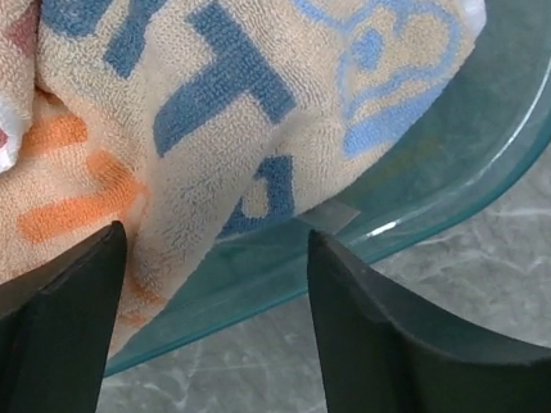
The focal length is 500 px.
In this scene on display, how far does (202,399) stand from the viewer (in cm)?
27.2

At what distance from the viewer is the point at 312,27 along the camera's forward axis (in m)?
0.133

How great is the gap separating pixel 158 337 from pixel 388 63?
11.7cm

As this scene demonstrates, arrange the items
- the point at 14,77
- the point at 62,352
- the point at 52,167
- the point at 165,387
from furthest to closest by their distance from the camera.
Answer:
the point at 165,387 > the point at 52,167 > the point at 14,77 > the point at 62,352

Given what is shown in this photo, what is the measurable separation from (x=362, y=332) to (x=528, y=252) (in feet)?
0.691

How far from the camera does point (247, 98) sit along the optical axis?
0.124 meters

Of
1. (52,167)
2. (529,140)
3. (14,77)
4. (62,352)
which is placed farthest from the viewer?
(529,140)

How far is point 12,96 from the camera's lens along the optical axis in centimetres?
12.2

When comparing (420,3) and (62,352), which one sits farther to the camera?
(420,3)

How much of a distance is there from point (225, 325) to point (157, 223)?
5.5 cm

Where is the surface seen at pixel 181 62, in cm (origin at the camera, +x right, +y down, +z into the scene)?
(-2.3, -3.6, 12.1)

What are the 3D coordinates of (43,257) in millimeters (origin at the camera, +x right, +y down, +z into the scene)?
(-72, 16, 151)

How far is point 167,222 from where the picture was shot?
0.443 feet

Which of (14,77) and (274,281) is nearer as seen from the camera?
(14,77)

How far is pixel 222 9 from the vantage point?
11.9 cm

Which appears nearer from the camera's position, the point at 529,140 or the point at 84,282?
the point at 84,282

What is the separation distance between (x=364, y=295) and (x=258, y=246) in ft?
0.279

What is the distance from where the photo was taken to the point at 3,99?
0.121 meters

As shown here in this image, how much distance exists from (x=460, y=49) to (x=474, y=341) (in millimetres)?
106

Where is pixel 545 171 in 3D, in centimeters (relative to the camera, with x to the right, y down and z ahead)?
(13.3, -1.8, 25.7)

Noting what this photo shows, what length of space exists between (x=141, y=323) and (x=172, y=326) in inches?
0.97

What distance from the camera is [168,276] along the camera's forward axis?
0.140m

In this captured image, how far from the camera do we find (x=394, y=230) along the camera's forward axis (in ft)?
0.562
